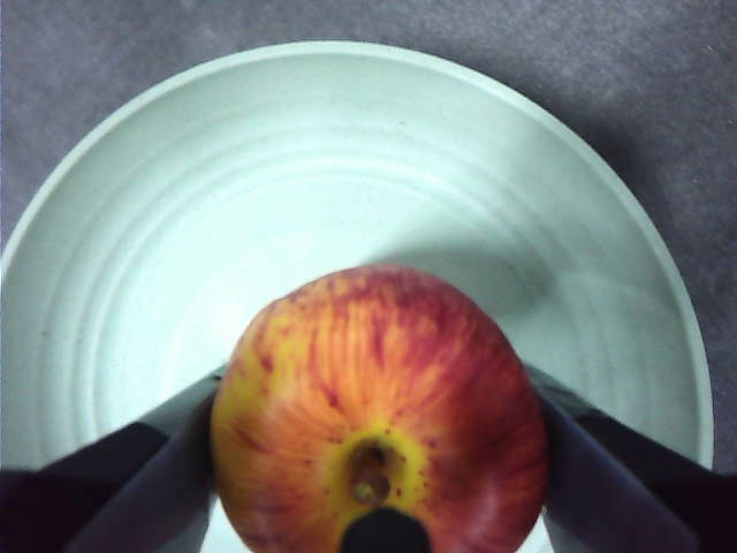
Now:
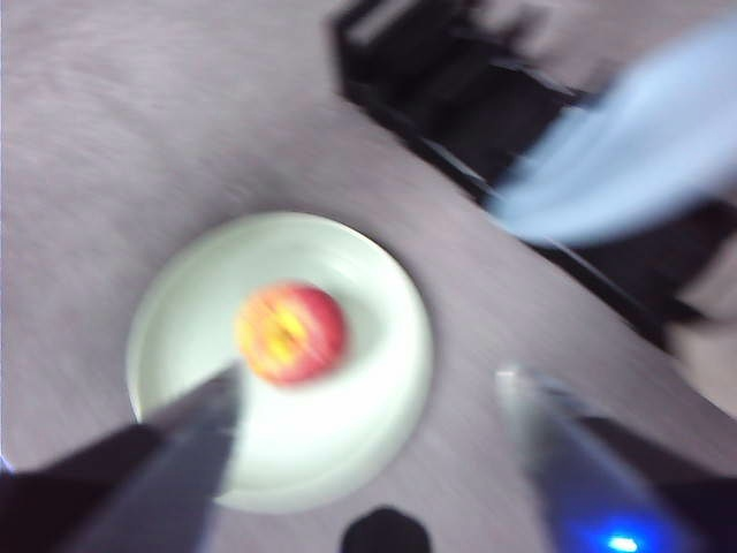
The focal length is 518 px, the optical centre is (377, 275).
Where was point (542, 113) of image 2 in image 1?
out of view
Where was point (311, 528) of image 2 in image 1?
out of view
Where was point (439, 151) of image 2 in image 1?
out of view
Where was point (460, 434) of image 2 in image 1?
out of view
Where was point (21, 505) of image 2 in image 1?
on the gripper
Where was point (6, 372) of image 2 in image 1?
out of view
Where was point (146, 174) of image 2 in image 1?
out of view
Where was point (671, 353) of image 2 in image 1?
out of view
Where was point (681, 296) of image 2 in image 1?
out of view
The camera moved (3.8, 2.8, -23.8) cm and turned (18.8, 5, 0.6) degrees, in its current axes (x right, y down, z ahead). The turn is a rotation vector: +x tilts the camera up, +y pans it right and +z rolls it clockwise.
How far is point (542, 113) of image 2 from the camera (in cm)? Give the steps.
In image 1: out of view, so can't triangulate
Estimated depth ≈ 39.9 cm
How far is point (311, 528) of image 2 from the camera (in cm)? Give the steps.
In image 1: out of view, so can't triangulate
Estimated depth ≈ 34.3 cm
